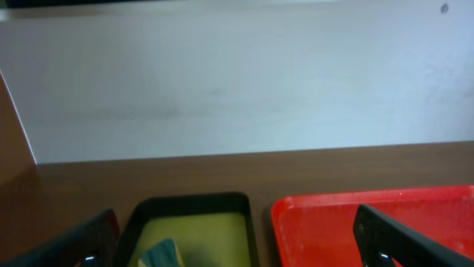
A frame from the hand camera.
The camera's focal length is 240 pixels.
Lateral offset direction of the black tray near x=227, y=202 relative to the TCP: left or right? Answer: The black tray near x=227, y=202? left.
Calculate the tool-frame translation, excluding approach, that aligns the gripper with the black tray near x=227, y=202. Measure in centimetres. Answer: Go 1.8 centimetres left and 22.0 centimetres down.
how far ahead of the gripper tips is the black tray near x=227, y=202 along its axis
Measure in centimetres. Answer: Around 25.2 centimetres to go.
